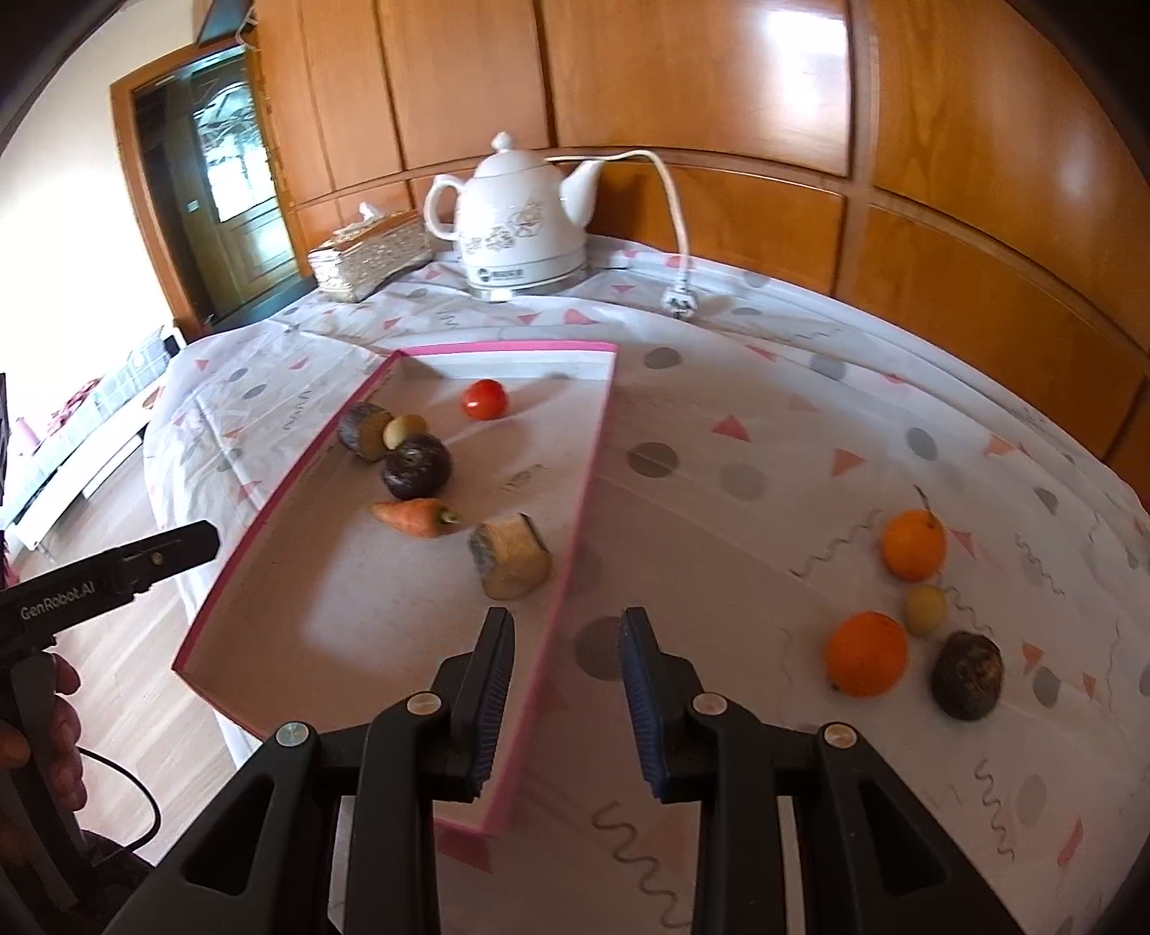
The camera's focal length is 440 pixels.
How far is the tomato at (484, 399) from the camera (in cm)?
29.3
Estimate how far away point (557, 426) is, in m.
0.280
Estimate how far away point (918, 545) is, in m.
0.174
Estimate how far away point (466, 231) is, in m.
0.408
